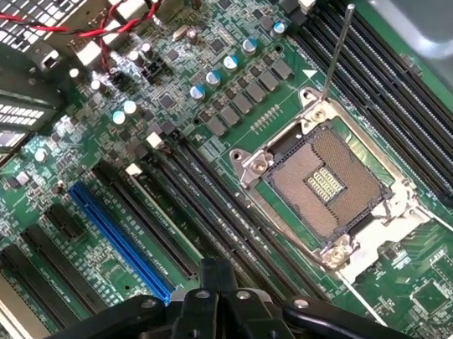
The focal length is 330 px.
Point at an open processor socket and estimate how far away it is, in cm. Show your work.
Position in the image: (325, 180)
Opposite edges: (279, 230), (376, 144)
Size in the image = sqrt((376 - 279)^2 + (230 - 144)^2) = 130 px
Actual size ≈ 7.8 cm
Depth = focal length * actual size / size in the image = 330 * 7.8 / 130 = 19.8 cm
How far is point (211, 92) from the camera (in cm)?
20.3
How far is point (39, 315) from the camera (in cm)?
21.0
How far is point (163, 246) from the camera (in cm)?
19.6
